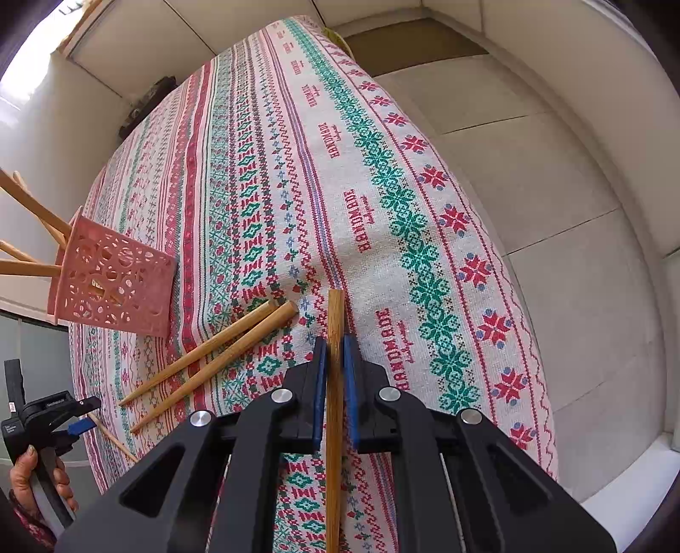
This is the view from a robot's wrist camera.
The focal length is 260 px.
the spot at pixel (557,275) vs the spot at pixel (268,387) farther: The spot at pixel (557,275).
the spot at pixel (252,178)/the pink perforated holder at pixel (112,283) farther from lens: The spot at pixel (252,178).
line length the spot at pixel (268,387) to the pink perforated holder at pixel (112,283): 5 inches.
